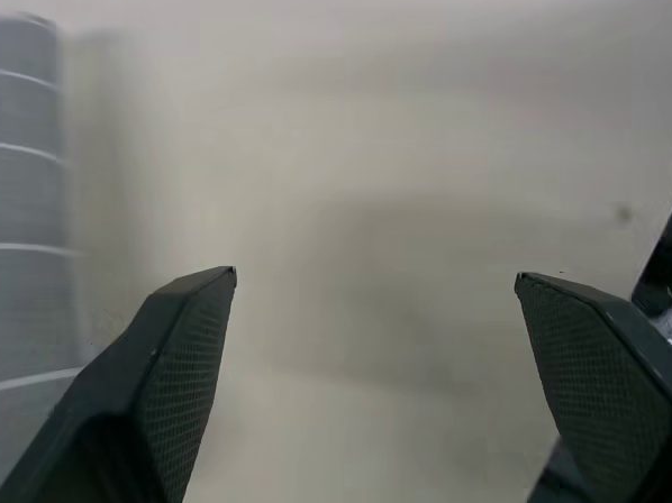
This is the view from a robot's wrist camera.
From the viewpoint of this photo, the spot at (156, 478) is 6.2 centimeters away.
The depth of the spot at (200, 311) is 7.9 centimeters.
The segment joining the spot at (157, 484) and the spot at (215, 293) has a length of 3.7 centimeters.
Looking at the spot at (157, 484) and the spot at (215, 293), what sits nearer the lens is the spot at (157, 484).
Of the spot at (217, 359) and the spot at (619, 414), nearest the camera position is the spot at (619, 414).
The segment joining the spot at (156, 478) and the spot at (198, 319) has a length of 2.6 centimeters.
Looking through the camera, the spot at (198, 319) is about 7.8 centimeters away.
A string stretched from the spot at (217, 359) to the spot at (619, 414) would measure 7.1 centimeters.
